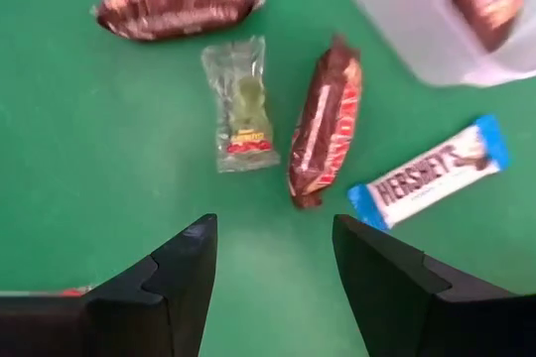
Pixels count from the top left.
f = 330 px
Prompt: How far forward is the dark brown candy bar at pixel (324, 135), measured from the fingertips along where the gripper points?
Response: 6.8 centimeters

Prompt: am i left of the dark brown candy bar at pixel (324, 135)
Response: Yes

